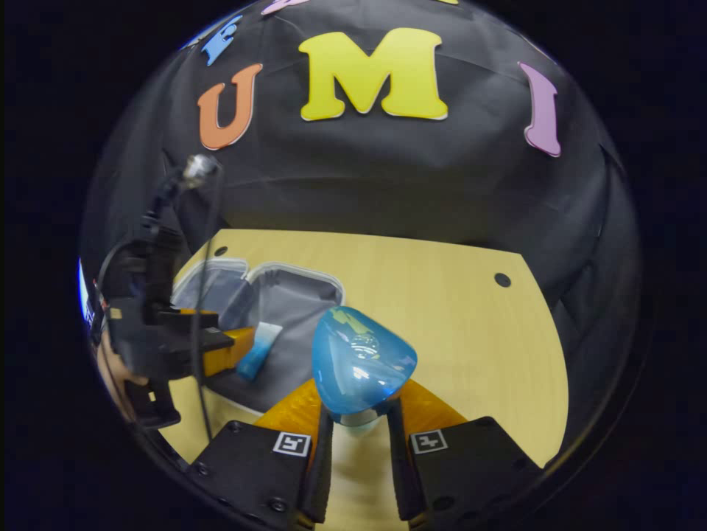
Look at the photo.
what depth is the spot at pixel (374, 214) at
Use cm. 70.8
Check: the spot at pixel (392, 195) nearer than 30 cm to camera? Nope
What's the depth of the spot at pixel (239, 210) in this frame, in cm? 79.7
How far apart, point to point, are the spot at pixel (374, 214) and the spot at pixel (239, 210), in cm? 48.7
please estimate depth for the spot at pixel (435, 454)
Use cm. 5.2
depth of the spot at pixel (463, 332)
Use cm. 42.9
